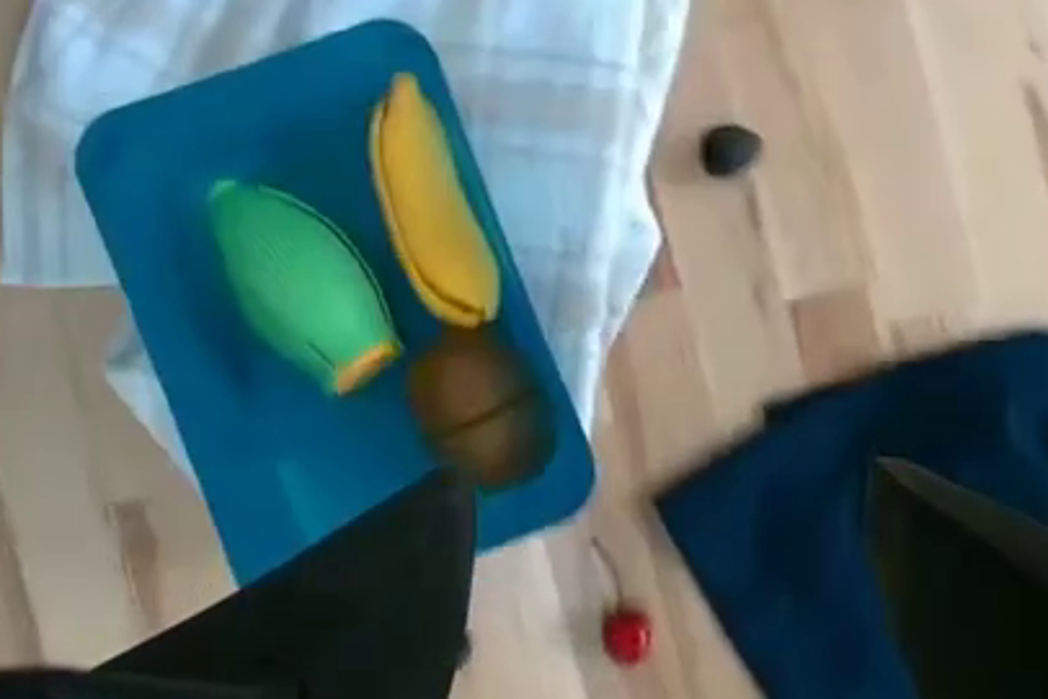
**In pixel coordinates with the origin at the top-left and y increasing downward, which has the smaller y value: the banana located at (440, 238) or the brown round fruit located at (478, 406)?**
The banana

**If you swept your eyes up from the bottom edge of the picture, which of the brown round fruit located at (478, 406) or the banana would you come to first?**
The brown round fruit

